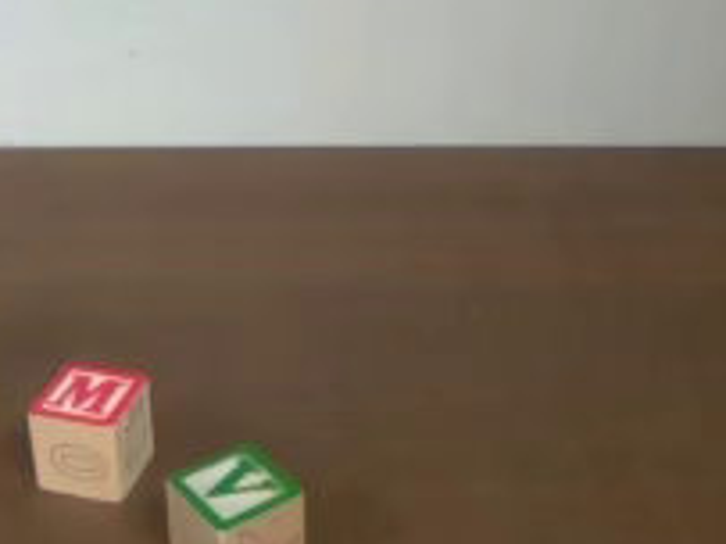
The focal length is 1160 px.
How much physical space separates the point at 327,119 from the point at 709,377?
10.41 inches

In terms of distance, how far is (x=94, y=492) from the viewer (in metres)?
0.372

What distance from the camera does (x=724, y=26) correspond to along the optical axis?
61.1 cm

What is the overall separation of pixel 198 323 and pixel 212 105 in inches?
7.31

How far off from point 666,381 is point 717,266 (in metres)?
0.099

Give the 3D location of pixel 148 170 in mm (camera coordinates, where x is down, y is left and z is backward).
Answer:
(-53, 113, -606)

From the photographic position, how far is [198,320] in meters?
0.475

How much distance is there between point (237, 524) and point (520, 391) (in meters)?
0.148

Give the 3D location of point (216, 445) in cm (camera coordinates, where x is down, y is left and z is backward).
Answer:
(6.0, 5.1, -40.0)

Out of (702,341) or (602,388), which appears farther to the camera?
(702,341)

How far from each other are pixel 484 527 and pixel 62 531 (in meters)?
0.133

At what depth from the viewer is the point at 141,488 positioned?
0.379 metres

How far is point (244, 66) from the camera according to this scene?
610 mm

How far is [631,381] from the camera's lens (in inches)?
17.43

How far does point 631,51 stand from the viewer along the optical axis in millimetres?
616

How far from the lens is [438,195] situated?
1.918 ft

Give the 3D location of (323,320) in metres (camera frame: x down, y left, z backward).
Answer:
(0.020, 0.017, -0.477)

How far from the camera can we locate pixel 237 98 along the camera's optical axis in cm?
61.9

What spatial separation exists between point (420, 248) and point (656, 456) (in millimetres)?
167
